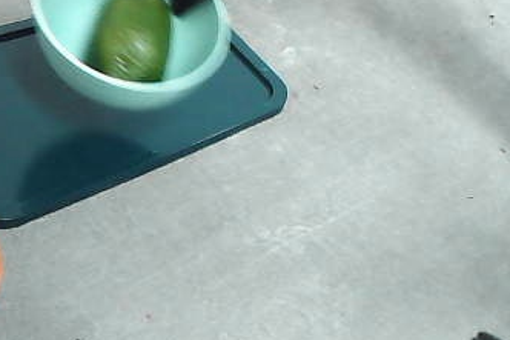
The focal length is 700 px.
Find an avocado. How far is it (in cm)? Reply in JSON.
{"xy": [134, 34], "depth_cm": 45.6}
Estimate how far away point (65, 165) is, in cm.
45.6
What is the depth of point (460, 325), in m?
0.456
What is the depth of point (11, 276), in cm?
40.1
